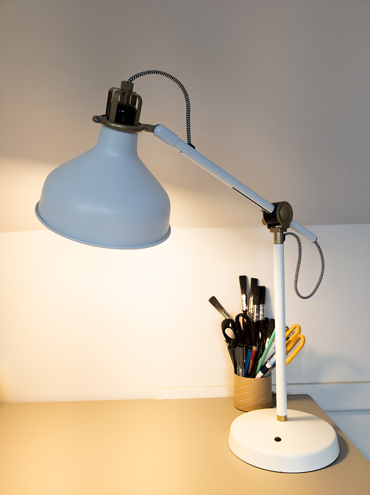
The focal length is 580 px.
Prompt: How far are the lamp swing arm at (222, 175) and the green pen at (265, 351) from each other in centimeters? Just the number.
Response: 33.1

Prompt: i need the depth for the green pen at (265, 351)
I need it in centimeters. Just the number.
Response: 94.5

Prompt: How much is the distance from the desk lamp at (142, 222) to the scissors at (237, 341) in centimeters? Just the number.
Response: 42.1

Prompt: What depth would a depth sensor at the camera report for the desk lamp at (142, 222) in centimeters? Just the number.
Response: 63.1

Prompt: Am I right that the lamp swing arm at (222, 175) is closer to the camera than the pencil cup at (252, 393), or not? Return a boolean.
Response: True

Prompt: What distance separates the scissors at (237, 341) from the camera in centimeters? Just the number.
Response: 98.3

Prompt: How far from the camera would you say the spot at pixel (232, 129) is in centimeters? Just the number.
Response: 90.0

